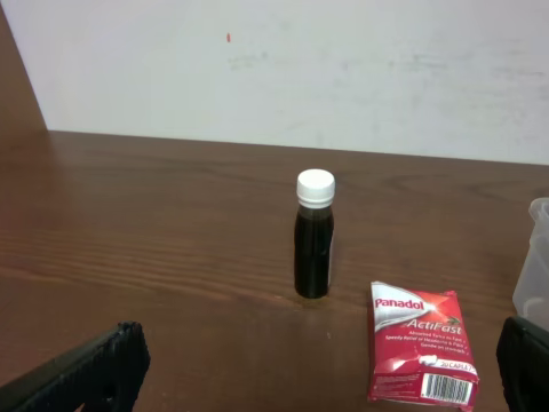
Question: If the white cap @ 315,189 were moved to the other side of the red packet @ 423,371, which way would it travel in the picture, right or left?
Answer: Right.

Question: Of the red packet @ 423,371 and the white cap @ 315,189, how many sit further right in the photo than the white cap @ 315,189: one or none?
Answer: One.

